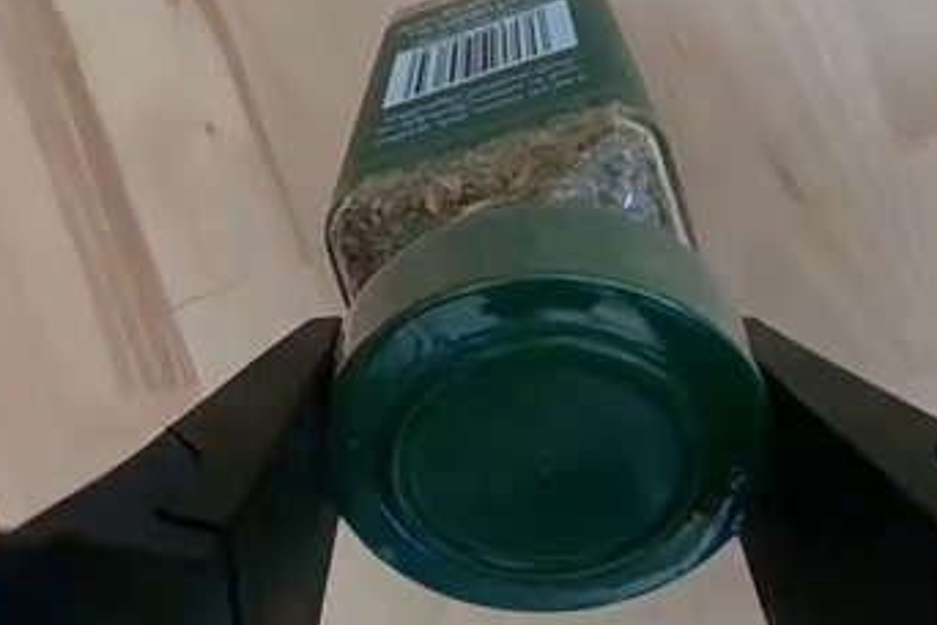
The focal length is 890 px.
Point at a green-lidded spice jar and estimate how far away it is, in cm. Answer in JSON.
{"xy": [546, 401], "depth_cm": 8.1}
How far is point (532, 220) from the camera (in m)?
0.085
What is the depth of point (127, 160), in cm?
24.4
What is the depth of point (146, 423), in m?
0.255
